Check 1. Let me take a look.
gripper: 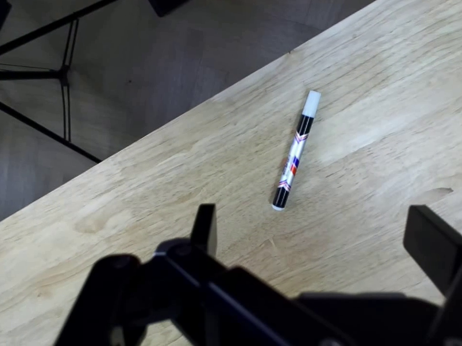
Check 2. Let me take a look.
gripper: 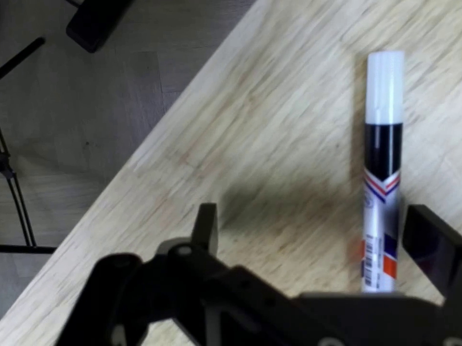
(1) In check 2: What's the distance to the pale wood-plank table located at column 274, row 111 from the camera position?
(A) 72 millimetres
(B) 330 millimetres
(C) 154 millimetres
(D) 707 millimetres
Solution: (C)
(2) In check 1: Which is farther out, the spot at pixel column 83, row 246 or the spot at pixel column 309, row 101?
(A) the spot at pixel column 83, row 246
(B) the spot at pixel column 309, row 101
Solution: (A)
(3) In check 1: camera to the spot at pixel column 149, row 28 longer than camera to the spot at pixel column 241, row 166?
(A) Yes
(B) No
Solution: (A)
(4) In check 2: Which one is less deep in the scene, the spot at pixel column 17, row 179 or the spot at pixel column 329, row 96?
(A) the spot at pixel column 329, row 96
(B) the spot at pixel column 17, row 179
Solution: (A)
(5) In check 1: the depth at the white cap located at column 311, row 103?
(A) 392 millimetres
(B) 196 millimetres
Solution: (A)
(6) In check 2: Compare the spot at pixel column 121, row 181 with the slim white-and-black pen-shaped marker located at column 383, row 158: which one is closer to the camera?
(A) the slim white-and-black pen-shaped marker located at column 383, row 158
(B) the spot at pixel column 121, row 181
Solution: (A)
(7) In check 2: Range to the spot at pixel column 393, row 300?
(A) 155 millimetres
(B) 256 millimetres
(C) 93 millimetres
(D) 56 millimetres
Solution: (C)
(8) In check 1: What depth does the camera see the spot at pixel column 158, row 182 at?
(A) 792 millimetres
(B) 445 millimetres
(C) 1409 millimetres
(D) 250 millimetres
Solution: (B)
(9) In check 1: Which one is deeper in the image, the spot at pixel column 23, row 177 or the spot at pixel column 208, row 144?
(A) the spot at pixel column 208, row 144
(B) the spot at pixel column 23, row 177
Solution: (B)
